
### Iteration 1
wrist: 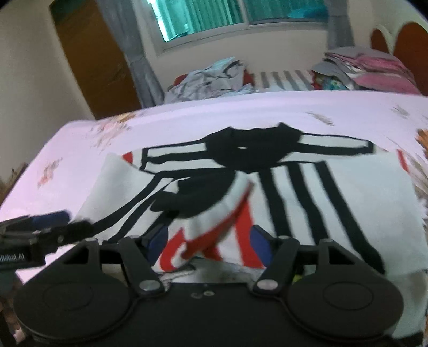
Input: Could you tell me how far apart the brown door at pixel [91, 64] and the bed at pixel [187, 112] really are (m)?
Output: 1.977 metres
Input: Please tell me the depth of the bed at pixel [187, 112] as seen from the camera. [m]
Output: 0.455 metres
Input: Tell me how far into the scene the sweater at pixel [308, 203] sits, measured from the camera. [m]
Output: 0.192 metres

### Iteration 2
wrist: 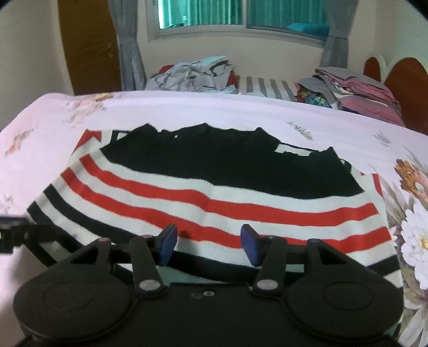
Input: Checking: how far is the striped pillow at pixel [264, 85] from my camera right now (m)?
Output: 1.342 metres
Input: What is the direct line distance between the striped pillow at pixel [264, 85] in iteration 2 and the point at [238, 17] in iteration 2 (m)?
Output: 0.709 metres

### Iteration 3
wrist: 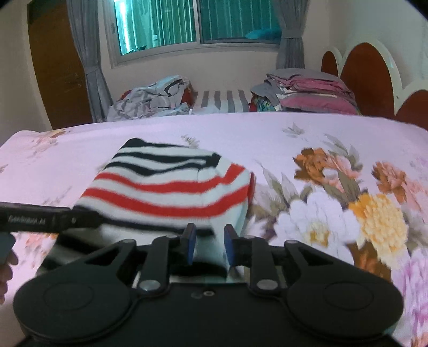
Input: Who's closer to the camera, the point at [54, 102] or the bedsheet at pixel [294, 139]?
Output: The bedsheet at pixel [294, 139]
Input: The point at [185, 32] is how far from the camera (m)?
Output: 1.414 metres
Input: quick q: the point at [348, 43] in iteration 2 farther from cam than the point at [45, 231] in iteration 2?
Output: Yes
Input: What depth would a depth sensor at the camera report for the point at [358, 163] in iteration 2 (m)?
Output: 0.263 metres
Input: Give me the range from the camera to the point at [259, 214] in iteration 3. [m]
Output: 0.254 metres
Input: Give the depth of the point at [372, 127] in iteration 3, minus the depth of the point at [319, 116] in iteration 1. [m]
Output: 0.074 metres
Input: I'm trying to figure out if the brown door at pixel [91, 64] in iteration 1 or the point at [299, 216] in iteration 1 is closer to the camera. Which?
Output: The point at [299, 216] in iteration 1
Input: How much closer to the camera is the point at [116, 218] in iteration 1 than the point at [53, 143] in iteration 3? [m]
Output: 0.237 metres
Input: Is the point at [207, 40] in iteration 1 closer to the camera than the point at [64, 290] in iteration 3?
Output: No
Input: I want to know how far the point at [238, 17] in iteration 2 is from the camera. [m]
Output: 1.262 metres
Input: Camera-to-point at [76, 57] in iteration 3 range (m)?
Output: 1.343 metres
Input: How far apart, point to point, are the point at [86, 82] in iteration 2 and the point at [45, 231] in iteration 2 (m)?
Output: 2.235 metres
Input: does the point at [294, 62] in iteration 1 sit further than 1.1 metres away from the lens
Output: Yes
